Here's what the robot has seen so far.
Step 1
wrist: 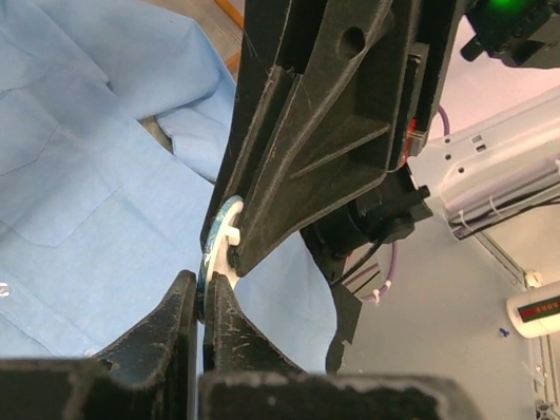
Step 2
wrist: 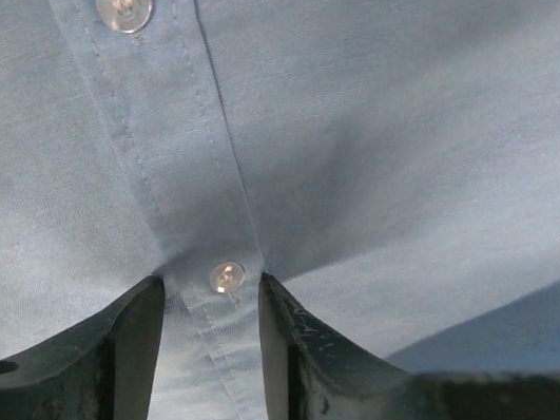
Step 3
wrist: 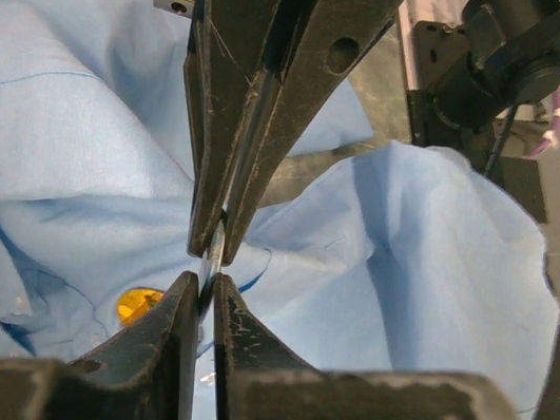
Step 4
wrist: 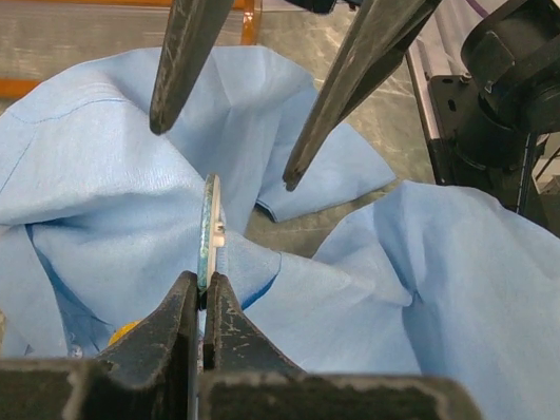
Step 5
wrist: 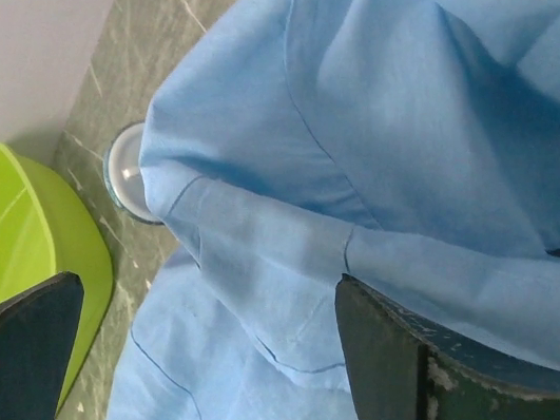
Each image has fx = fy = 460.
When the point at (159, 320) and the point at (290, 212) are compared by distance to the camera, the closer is the point at (290, 212).
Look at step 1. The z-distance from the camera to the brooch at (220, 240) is 14.3 centimeters.
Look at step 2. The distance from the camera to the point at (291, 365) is 8.6 centimeters.
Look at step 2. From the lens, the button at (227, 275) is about 13.0 centimeters away.
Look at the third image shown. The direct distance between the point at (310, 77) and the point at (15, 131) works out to 14.7 centimeters.
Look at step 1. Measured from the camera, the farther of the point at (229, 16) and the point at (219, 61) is the point at (229, 16).
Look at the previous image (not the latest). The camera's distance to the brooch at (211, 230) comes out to 13.3 centimeters.
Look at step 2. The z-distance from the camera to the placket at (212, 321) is 13.8 centimeters.
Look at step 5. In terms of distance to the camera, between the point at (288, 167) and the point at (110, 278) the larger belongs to the point at (110, 278).
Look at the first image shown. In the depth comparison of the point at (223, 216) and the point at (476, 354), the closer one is the point at (223, 216).
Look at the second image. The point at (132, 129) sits 10.4 centimeters from the camera.
